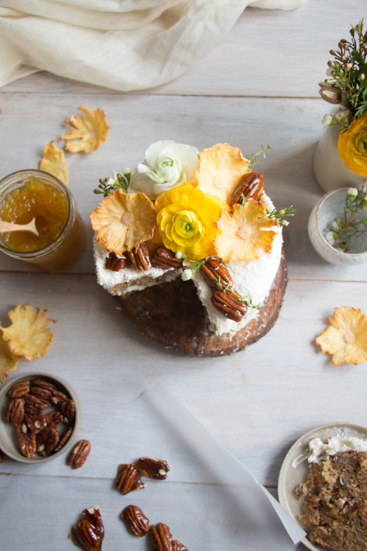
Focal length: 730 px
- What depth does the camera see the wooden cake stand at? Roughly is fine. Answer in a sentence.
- The wooden cake stand is at a depth of 0.83 meters.
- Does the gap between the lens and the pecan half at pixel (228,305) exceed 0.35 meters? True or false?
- True.
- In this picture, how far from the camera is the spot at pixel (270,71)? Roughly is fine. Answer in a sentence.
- Along the camera's viewing axis, the spot at pixel (270,71) is 0.89 meters out.
